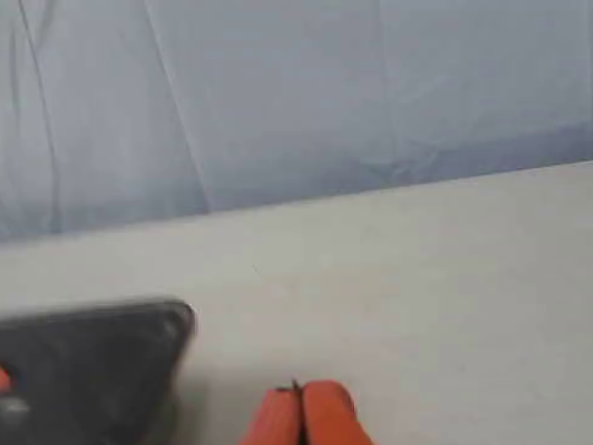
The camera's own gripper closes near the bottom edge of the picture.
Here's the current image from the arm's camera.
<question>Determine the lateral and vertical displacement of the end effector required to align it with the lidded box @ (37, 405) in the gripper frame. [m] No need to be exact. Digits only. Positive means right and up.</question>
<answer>(-0.15, -0.12)</answer>
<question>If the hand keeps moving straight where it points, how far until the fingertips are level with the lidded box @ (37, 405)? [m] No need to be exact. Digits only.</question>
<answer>0.20</answer>
